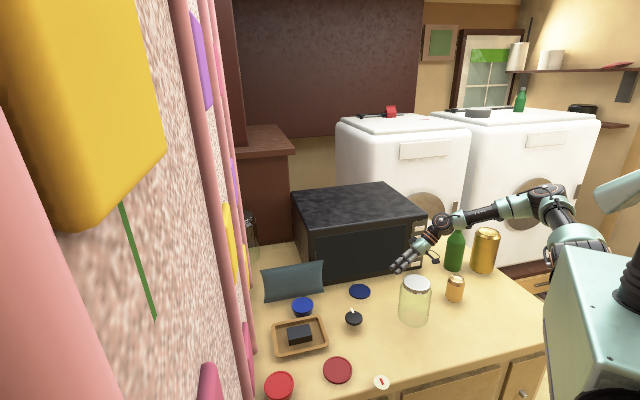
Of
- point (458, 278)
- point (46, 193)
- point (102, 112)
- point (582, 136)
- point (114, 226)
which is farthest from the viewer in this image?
point (582, 136)

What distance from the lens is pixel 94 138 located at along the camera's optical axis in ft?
0.371

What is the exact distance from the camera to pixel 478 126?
6.848ft

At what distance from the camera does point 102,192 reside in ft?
0.374

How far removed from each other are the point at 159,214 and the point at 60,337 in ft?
0.531

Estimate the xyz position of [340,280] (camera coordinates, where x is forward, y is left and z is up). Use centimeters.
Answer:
(142.6, -9.8, -38.5)

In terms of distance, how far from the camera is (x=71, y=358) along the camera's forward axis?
80 mm

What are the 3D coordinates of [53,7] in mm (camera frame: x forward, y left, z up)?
(97, 87, 63)

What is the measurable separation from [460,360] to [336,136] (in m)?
1.836

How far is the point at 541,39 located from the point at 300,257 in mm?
3621

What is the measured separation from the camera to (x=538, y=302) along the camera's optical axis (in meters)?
1.293

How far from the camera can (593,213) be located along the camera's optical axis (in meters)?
2.935

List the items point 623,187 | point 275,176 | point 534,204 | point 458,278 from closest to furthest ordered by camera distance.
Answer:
1. point 623,187
2. point 534,204
3. point 458,278
4. point 275,176

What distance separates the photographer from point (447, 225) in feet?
3.421

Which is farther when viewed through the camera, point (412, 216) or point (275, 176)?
point (275, 176)

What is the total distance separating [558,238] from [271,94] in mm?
2575

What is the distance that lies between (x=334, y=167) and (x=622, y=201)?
3.224 meters

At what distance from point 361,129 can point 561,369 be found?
1.737m

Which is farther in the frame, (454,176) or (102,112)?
(454,176)

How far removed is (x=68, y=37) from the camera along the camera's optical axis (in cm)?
10.4

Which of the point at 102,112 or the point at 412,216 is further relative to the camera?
the point at 412,216

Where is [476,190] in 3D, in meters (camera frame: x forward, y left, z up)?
(2.169, -1.140, 0.069)

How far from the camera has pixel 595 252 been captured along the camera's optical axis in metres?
0.568
